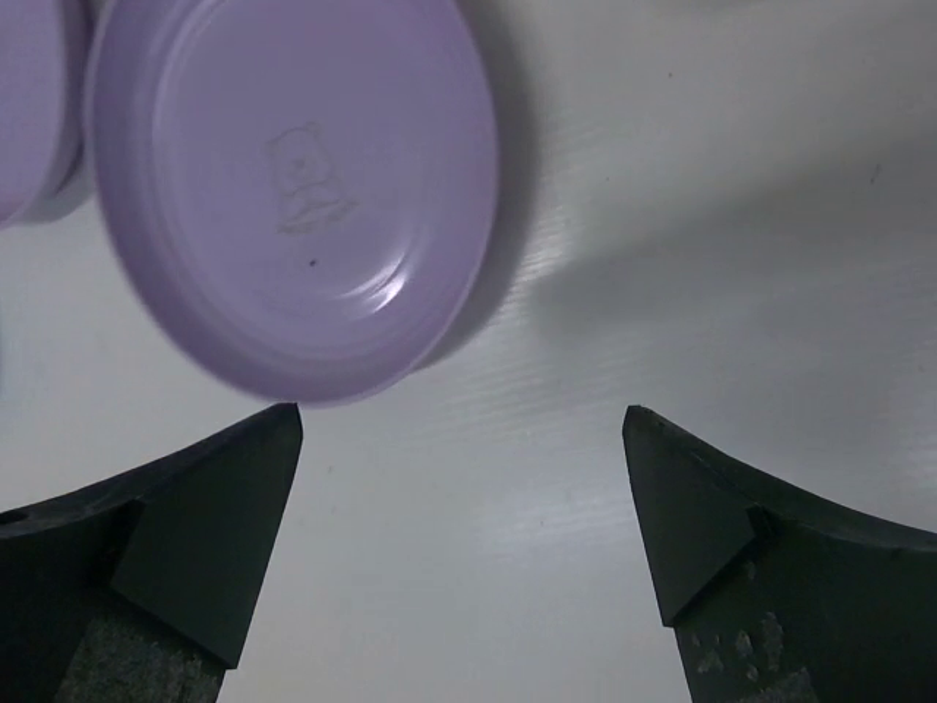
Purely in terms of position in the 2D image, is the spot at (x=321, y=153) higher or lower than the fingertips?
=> Higher.
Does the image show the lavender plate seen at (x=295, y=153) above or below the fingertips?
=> Above.
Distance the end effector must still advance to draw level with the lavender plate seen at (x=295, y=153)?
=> 14.6 centimeters.
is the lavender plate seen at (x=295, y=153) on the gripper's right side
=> No.
